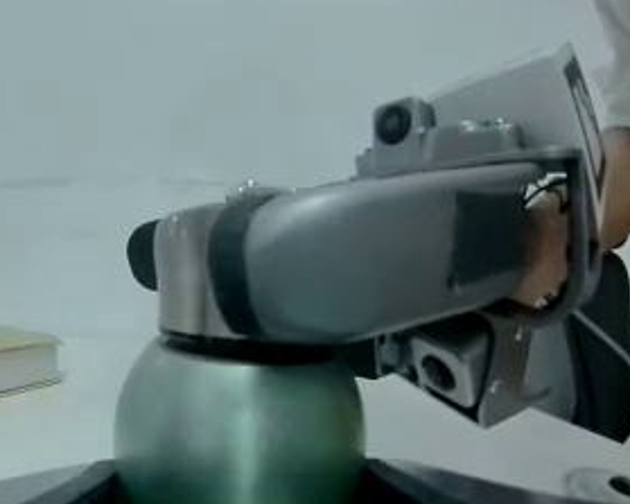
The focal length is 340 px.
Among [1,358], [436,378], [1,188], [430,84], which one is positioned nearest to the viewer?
[436,378]

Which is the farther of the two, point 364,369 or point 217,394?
point 364,369

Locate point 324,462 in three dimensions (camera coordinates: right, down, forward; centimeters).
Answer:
(0.3, 4.3, 6.3)

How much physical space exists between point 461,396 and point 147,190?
0.597m

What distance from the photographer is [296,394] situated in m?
0.064

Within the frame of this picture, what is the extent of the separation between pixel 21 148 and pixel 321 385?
73.9 cm

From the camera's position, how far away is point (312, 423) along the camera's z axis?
64 mm

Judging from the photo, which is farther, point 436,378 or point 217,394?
point 436,378

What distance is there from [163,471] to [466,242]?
78 mm

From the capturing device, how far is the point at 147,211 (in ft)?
1.872

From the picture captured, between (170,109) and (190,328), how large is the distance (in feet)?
2.157

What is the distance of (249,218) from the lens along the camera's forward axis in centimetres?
5.3

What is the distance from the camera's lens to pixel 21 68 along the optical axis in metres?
0.506

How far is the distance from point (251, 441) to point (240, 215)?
0.137 feet

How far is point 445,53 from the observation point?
83.1 cm

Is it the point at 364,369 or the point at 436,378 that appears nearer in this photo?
the point at 436,378

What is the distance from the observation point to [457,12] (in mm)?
868

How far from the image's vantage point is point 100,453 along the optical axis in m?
0.172

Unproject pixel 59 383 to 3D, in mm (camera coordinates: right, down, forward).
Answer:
(-264, 135, 276)

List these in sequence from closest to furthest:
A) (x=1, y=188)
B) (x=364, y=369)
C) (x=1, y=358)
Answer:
(x=364, y=369), (x=1, y=358), (x=1, y=188)

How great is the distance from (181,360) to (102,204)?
1.998ft

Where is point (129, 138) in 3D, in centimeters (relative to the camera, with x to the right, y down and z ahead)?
(-33.6, -22.3, 57.0)

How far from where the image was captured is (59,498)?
46 millimetres
